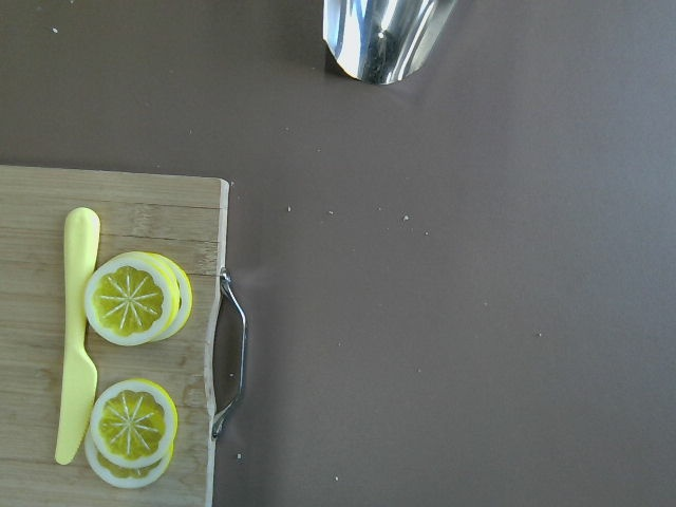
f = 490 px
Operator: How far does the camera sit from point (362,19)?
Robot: Looks like 0.316 meters.
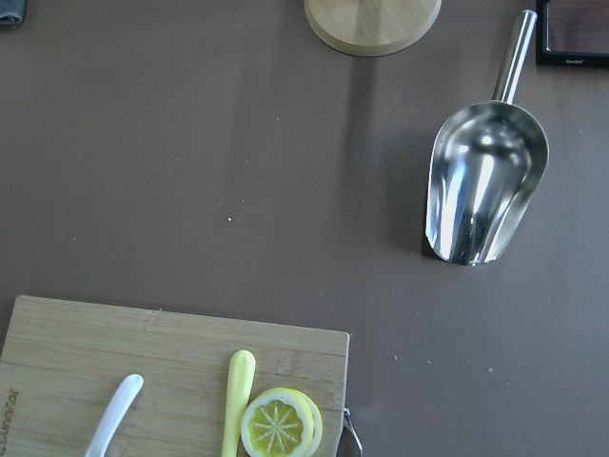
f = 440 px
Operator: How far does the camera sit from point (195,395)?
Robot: Looks like 0.389 meters.
